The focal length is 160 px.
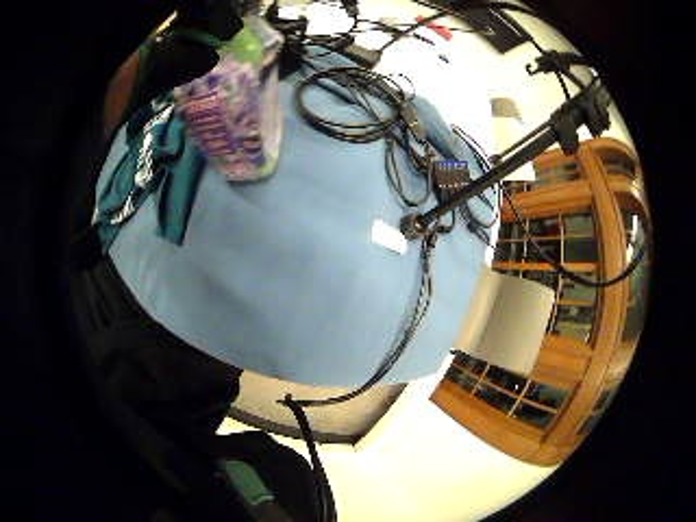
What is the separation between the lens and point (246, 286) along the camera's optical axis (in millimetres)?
159

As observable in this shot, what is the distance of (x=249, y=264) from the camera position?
0.526ft

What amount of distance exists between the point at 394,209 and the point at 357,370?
9.03 inches

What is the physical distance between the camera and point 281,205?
0.168m

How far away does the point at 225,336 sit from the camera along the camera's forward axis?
15.0 cm

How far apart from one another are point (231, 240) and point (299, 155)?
12.4 centimetres

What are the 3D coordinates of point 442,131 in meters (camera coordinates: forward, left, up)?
(0.215, -0.151, 0.203)

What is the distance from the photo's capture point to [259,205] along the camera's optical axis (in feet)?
0.529

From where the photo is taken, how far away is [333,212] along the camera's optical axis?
18.5cm

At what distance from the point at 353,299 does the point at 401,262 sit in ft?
0.261

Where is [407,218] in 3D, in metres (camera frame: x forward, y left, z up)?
(0.206, -0.071, 0.043)

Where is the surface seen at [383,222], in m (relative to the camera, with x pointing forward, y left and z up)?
(0.205, -0.039, 0.036)

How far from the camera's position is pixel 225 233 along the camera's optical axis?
151 mm

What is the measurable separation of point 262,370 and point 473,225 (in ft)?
1.355

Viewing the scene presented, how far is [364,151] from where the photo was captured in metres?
0.196

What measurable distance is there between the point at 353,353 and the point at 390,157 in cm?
27.4

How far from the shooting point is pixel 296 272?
6.91 inches

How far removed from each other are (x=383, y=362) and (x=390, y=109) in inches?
15.41
